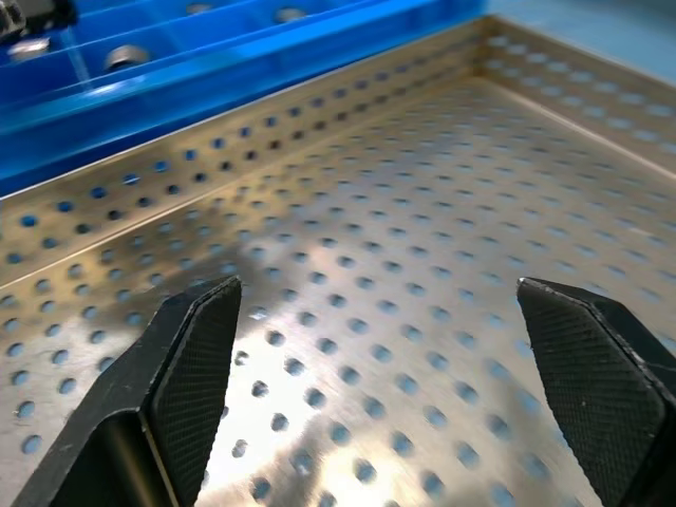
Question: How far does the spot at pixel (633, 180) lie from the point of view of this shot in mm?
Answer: approximately 213 mm

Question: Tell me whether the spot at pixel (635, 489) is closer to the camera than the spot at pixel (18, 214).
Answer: yep

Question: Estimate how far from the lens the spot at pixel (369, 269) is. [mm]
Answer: approximately 187 mm

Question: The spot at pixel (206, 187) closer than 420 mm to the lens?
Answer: yep

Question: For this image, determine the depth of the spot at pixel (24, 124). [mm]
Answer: approximately 167 mm

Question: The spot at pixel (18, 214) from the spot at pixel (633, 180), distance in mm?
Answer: approximately 293 mm

